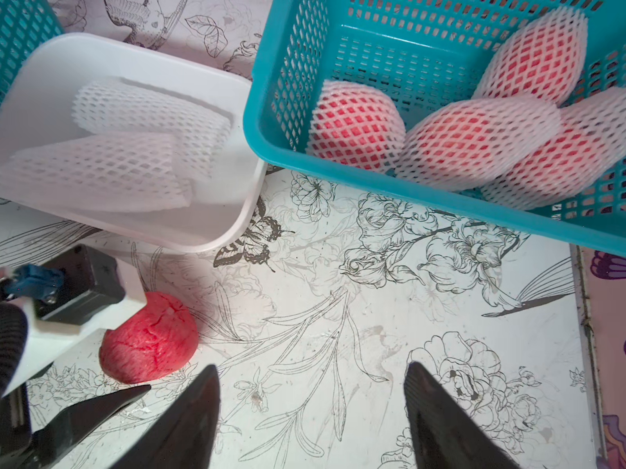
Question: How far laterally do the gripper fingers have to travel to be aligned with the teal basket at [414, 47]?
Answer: I need to move sideways to line up with the teal basket at [414, 47], and the move is 4.9 inches right.

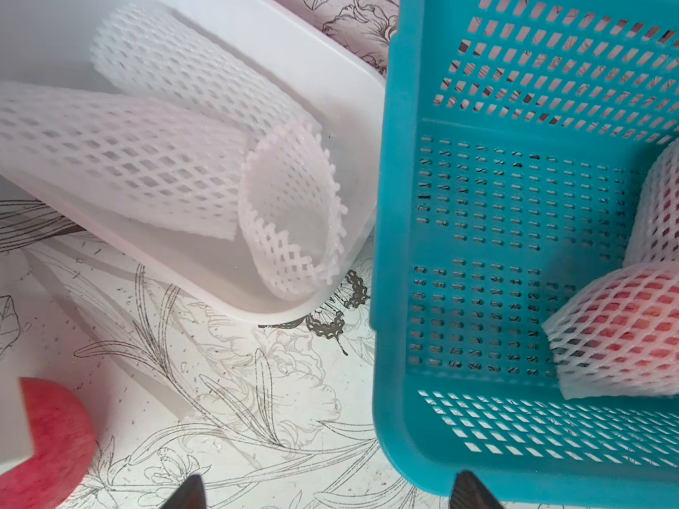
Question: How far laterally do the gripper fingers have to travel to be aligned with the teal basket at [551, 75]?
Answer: I need to move sideways to line up with the teal basket at [551, 75], and the move is 5.9 inches right.

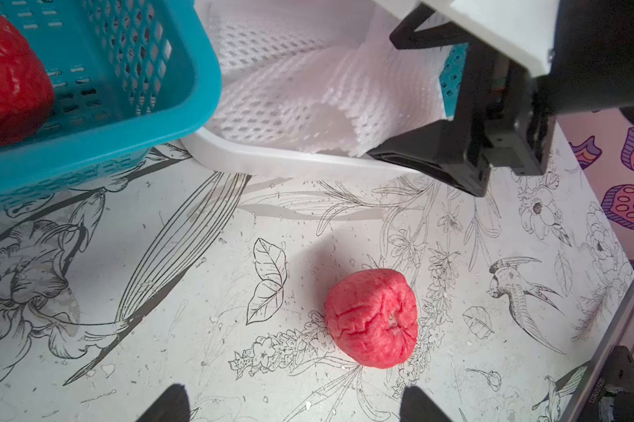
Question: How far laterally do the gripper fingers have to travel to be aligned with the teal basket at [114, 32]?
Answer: I need to move sideways to line up with the teal basket at [114, 32], and the move is 4.8 inches left.

